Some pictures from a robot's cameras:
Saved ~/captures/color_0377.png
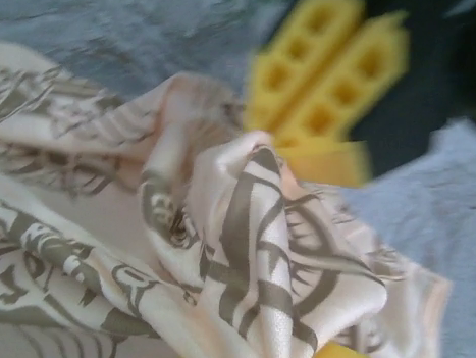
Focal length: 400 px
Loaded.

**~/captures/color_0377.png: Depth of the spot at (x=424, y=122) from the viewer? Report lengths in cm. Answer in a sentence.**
From the lens, the spot at (x=424, y=122) is about 12.7 cm away.

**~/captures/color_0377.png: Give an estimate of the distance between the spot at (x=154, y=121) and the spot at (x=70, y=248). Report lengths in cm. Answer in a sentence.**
In the real scene, the spot at (x=154, y=121) and the spot at (x=70, y=248) are separated by 8.5 cm, point to point.

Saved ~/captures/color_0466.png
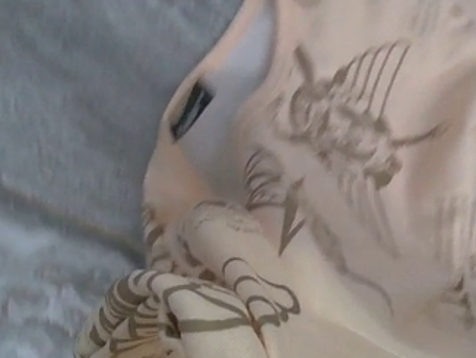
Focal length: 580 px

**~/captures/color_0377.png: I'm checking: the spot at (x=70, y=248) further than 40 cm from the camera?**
no

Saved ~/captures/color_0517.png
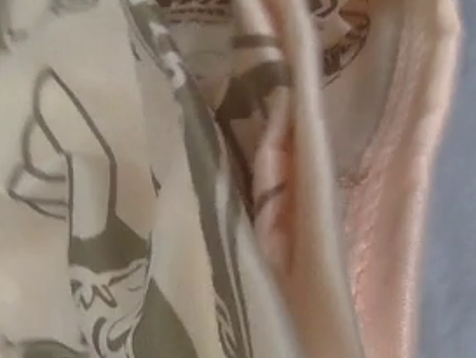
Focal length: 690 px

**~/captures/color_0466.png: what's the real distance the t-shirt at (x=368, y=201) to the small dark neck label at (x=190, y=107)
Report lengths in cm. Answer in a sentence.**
The vector from the t-shirt at (x=368, y=201) to the small dark neck label at (x=190, y=107) has a length of 12.9 cm.

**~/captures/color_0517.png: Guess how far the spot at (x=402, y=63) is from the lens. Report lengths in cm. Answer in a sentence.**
The camera is separated from the spot at (x=402, y=63) by 9.9 cm.

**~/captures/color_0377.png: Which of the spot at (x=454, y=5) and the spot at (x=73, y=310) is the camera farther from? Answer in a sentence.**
Between the spot at (x=454, y=5) and the spot at (x=73, y=310), the object deeper in the scene is the spot at (x=73, y=310).

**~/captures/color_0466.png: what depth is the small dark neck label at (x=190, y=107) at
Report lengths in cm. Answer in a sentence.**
From where the picture was taken, the small dark neck label at (x=190, y=107) is about 36.1 cm away.

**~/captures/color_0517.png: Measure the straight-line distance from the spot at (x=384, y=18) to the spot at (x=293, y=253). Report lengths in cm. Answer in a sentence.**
Going straight from the spot at (x=384, y=18) to the spot at (x=293, y=253) covers 4.7 cm.

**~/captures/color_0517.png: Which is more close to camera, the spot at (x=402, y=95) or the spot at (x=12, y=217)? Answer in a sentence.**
Between the spot at (x=12, y=217) and the spot at (x=402, y=95), the nearer to the camera turns out to be the spot at (x=402, y=95).

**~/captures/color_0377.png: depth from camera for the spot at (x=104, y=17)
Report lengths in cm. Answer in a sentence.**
From where the picture was taken, the spot at (x=104, y=17) is about 29.5 cm away.

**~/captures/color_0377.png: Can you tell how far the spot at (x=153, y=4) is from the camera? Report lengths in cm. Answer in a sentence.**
Seen from the camera, the spot at (x=153, y=4) lies at a depth of 31.8 cm.

